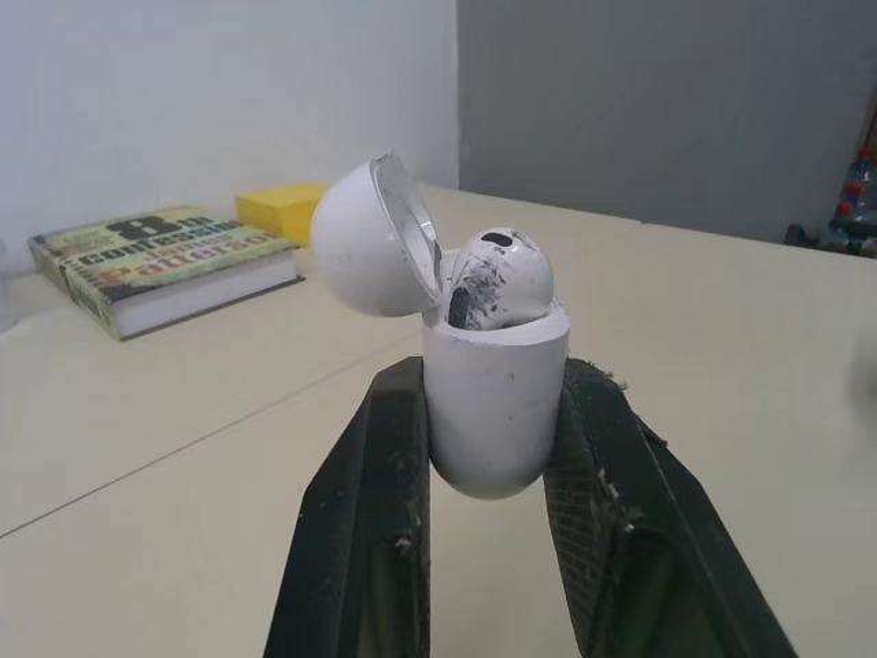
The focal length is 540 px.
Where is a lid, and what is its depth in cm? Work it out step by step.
Location: (376, 252)
Edge pixels: (345, 176), (403, 314)
Size in pixels = sqrt((403 - 345)^2 + (314 - 176)^2) = 150 px
Real size ≈ 1.9 cm
Distance = focal length * real size / size in pixels = 540 * 1.9 / 150 = 6.8 cm
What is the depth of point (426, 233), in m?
0.073
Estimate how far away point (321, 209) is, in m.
0.068
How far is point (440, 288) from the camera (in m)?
0.070
